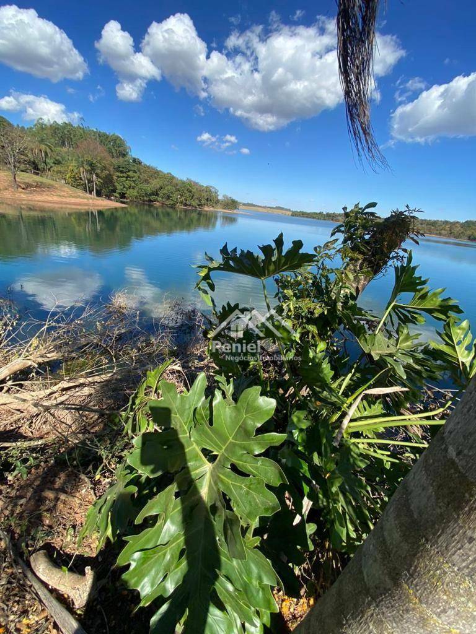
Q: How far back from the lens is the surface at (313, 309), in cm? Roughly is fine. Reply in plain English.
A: The estimated depth of the surface at (313, 309) from the camera is 154 centimeters.
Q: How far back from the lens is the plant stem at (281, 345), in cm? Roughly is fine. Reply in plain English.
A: The estimated depth of the plant stem at (281, 345) from the camera is 131 centimeters.
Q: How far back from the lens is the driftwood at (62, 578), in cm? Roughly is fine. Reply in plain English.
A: The estimated depth of the driftwood at (62, 578) from the camera is 141 centimeters.
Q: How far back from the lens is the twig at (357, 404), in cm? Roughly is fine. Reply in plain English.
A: The estimated depth of the twig at (357, 404) from the camera is 105 centimeters.
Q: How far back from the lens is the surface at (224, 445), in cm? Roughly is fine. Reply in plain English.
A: The estimated depth of the surface at (224, 445) from the camera is 95 centimeters.
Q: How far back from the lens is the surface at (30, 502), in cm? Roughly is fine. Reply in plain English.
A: The estimated depth of the surface at (30, 502) from the camera is 177 centimeters.
